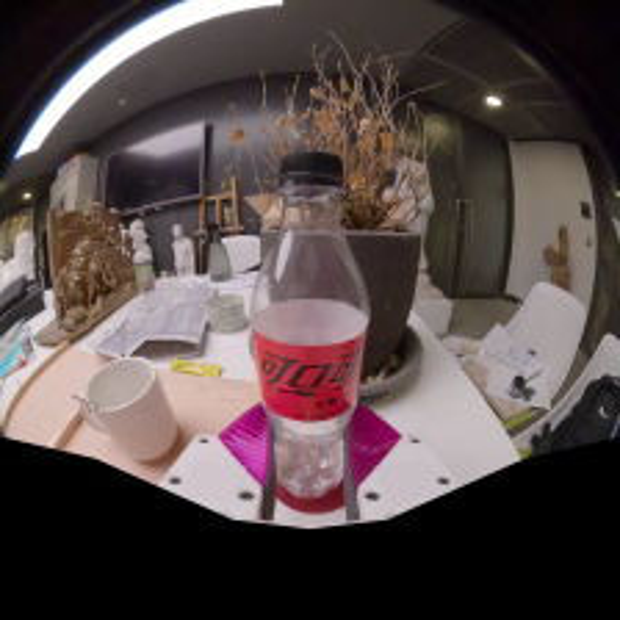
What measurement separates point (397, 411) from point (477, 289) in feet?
10.966

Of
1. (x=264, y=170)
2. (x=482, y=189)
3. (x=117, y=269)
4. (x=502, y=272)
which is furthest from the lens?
(x=502, y=272)

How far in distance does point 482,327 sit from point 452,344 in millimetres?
1572

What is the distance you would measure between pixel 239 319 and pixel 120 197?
112.86 inches

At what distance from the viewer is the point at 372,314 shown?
266 millimetres

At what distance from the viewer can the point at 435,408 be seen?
262 mm

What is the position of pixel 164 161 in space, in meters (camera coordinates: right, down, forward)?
(-1.550, -1.548, 1.821)

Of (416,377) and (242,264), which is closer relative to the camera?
(416,377)

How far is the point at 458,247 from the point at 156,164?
3648 millimetres

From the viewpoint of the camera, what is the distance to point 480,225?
2.439 m

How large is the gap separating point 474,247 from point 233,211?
2902 mm

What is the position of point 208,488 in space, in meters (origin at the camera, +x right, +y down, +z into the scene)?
(-0.035, 0.061, 0.059)

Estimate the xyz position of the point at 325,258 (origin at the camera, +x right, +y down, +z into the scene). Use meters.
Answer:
(0.005, -0.018, 0.085)

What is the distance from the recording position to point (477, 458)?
17.3 centimetres

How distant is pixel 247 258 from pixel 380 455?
165.2 centimetres

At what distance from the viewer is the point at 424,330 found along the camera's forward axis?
0.464 meters

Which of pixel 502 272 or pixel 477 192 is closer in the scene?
pixel 477 192

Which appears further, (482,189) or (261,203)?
(482,189)

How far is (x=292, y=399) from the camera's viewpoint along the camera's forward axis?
0.098 meters

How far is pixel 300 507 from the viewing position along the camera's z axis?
15.0 cm

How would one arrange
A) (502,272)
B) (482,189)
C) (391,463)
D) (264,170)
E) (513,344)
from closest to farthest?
1. (391,463)
2. (513,344)
3. (264,170)
4. (482,189)
5. (502,272)

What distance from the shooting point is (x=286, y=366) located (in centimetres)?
9.1

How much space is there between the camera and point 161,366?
1.100ft
